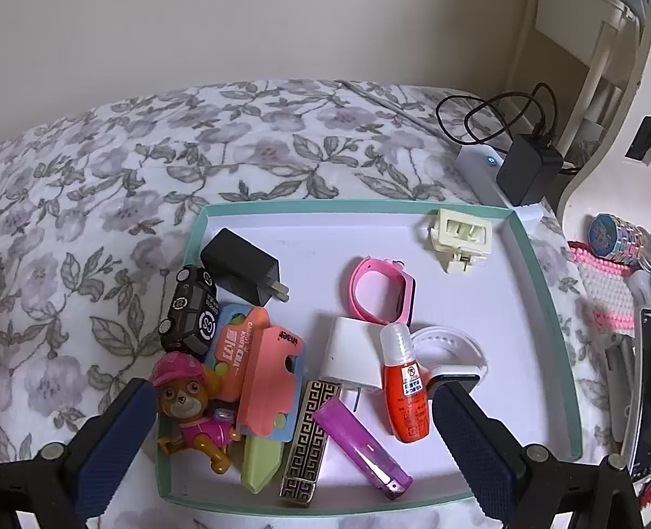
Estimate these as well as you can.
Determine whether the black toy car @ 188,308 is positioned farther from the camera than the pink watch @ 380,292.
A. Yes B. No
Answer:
B.
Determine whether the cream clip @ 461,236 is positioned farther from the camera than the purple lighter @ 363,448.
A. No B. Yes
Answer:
B.
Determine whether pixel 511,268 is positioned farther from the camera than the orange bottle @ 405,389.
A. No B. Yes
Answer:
B.
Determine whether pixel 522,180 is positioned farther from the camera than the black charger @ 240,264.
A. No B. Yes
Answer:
B.
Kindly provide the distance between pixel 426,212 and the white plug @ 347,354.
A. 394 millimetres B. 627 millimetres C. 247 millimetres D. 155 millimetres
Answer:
D.
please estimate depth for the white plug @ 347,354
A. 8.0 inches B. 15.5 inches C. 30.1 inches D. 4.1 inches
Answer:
A.
